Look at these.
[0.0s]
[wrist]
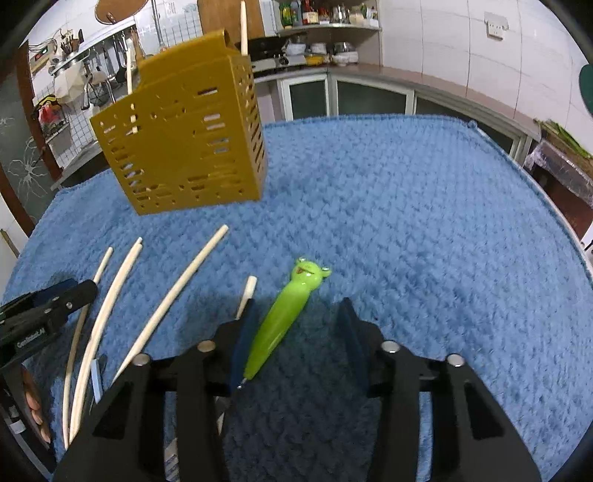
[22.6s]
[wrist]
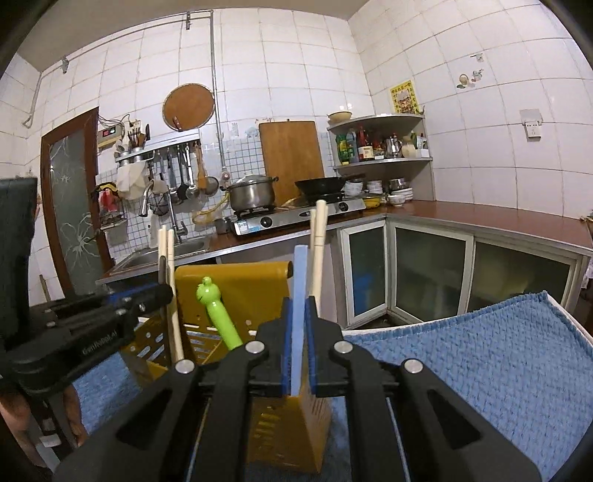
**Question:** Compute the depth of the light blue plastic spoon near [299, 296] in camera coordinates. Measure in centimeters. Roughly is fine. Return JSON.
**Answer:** {"answer_cm": 11}

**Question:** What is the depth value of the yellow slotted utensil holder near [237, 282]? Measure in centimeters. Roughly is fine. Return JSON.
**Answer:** {"answer_cm": 16}

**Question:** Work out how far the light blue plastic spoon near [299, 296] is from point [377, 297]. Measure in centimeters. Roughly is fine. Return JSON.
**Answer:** {"answer_cm": 134}

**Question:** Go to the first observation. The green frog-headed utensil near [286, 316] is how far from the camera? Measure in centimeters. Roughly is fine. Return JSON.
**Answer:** {"answer_cm": 12}

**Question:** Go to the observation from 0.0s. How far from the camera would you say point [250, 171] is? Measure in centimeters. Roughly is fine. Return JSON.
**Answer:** {"answer_cm": 18}

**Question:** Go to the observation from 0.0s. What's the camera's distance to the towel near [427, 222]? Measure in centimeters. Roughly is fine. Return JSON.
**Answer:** {"answer_cm": 17}

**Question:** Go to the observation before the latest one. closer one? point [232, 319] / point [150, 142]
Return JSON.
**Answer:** {"answer": "point [232, 319]"}

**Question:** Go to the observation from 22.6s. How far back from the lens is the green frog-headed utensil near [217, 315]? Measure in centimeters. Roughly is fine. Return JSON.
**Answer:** {"answer_cm": 15}

